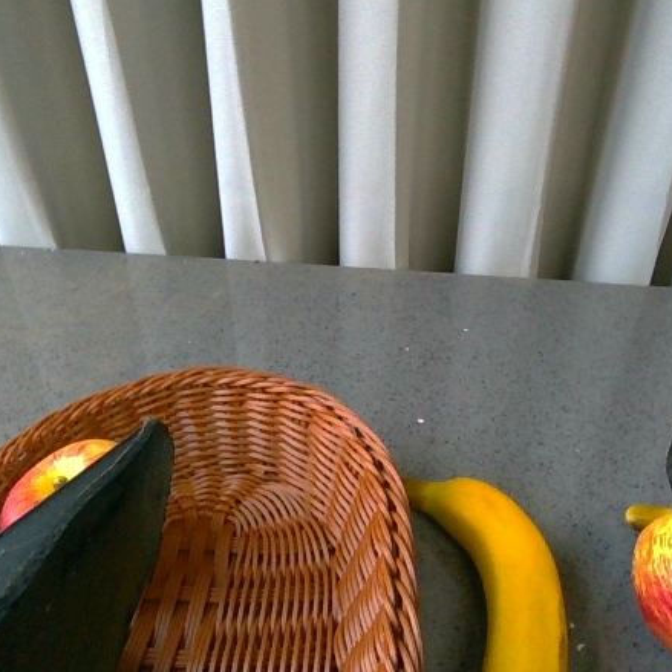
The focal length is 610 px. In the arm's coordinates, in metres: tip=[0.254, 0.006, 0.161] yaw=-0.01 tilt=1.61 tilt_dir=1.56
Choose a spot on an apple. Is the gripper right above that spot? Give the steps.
Apple: at (51, 475)
Where the gripper would land: below the image
Error right in the image ≈ -0.160 m
Error up in the image ≈ 0.154 m
Image right, in the arm's axes = (cos(yaw), sin(yaw)) = (cos(-0.01), sin(-0.01)) = (1.000, -0.010)
Image up, in the arm's axes = (-sin(yaw), cos(yaw)) = (0.010, 1.000)
Move = error right × image right + error up × image up = -0.160 × (1.000, -0.010) + 0.154 × (0.010, 1.000) = (-0.158, 0.156) m
Target = tip + move = (0.254, 0.006) + (-0.158, 0.156) = (0.096, 0.162) m
Length of the move = √((-0.158)² + 0.156²) = 0.222 m
Lined up (within 0.02 m)? 0.222 ≥ 0.02, so no
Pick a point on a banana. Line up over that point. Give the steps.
Banana: at (512, 571)
Where the gripper would land: below the image
Error right in the image ≈ 0.079 m
Error up in the image ≈ 0.140 m
Image right, in the arm's axes = (cos(yaw), sin(yaw)) = (cos(-0.01), sin(-0.01)) = (1.000, -0.010)
Image up, in the arm's axes = (-sin(yaw), cos(yaw)) = (0.010, 1.000)
Move = error right × image right + error up × image up = 0.079 × (1.000, -0.010) + 0.140 × (0.010, 1.000) = (0.080, 0.139) m
Target = tip + move = (0.254, 0.006) + (0.080, 0.139) = (0.334, 0.145) m
Length of the move = √(0.080² + 0.139²) = 0.160 m
Lined up before the move (within 0.02 m)? 0.160 ≥ 0.02, so no
